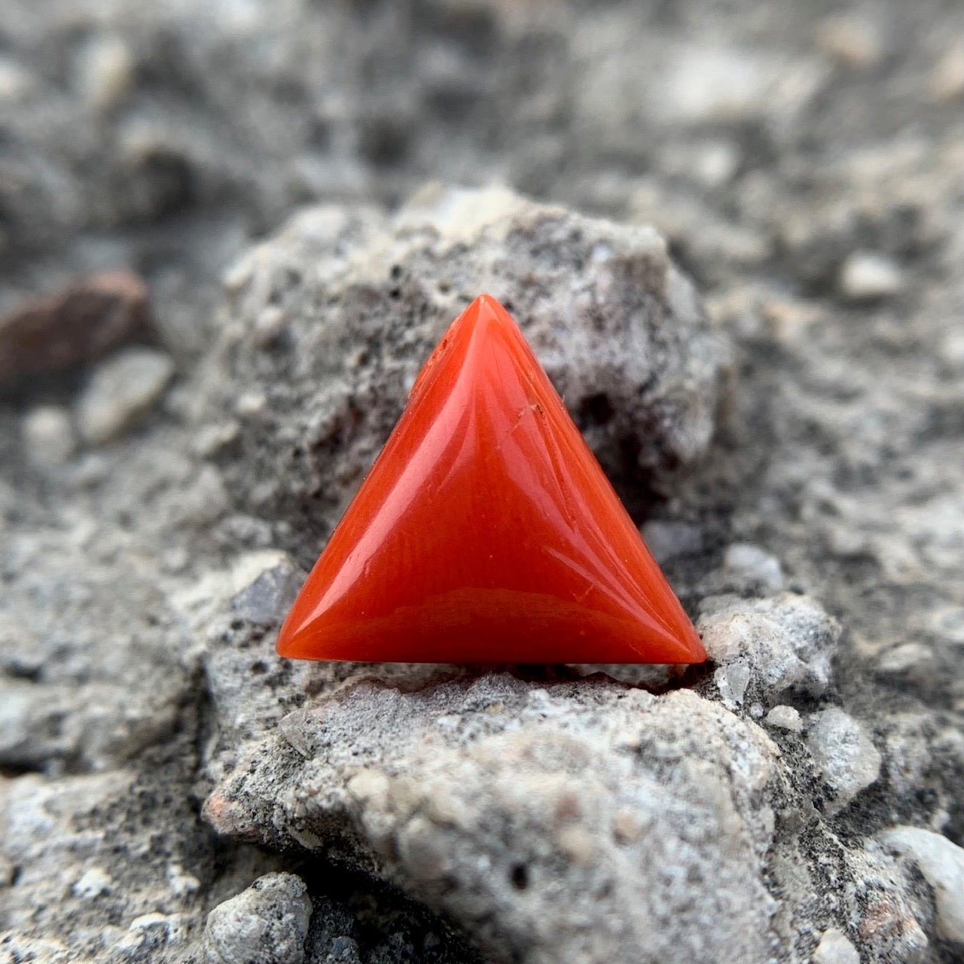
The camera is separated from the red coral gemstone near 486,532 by 1.6 inches.
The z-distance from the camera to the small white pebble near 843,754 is 1.6 inches.
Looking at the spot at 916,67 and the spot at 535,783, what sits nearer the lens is the spot at 535,783.
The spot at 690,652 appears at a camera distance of 1.6 inches.
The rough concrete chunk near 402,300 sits 1.8 inches from the camera.
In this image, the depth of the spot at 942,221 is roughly 2.2 inches.
